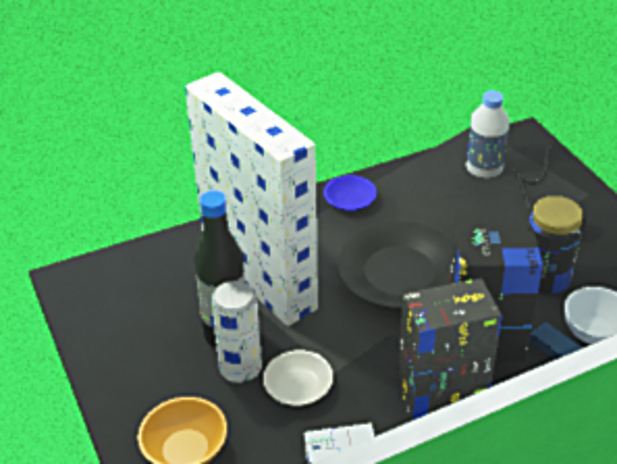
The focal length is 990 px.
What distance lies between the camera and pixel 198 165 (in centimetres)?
134.5

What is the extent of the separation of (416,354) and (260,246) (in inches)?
10.72

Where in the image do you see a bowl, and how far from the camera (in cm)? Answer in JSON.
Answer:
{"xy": [181, 433], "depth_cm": 121.0}

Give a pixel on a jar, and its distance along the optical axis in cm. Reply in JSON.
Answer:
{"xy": [557, 240], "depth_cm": 130.0}

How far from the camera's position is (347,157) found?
2.728m

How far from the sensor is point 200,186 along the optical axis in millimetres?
1369

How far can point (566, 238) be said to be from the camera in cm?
129.9

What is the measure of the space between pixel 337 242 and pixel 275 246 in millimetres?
216

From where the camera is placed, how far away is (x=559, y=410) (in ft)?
2.652

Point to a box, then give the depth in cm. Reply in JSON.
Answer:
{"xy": [447, 346], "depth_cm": 113.4}

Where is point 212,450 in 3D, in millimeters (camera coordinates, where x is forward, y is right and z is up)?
(1182, -110, -254)

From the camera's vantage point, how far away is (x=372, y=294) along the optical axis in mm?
1363

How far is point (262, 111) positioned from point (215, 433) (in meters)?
0.391

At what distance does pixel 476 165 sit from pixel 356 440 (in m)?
0.567

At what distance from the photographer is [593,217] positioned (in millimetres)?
1492

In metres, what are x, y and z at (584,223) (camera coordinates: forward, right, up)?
(1.445, 0.409, 0.012)

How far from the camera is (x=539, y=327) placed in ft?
4.276
